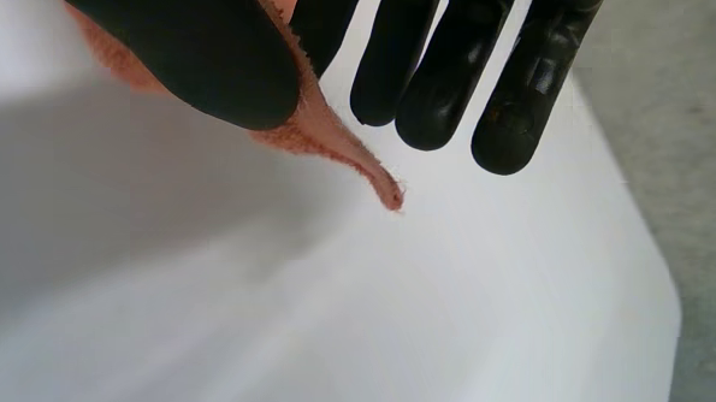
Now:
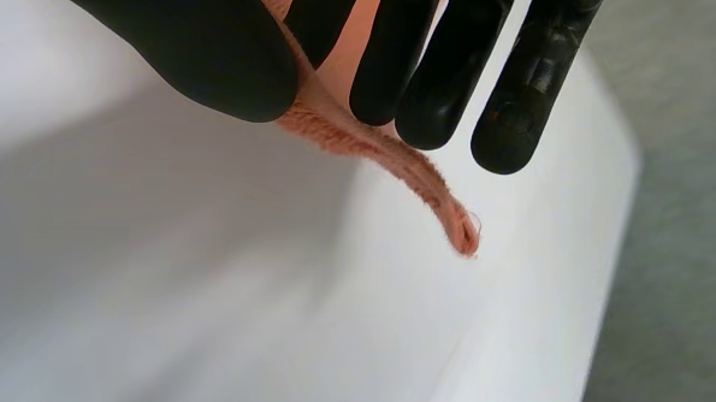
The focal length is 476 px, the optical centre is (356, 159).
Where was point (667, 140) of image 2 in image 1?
[711, 292]
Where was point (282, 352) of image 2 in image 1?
out of view
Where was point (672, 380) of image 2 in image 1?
out of view
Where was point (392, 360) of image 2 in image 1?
out of view
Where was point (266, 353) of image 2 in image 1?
out of view
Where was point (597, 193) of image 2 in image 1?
[643, 358]
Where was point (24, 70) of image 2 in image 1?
[110, 311]
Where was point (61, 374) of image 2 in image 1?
out of view
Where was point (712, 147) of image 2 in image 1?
out of view
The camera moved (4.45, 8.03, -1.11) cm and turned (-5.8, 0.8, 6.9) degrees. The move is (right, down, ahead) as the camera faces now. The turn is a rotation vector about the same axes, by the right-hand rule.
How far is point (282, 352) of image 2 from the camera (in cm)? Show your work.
Same point in image 1: out of view, so can't triangulate
Depth by eye ≈ 21.5 cm
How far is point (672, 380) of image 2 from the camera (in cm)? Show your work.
Same point in image 1: out of view, so can't triangulate
Depth by eye ≈ 81.8 cm
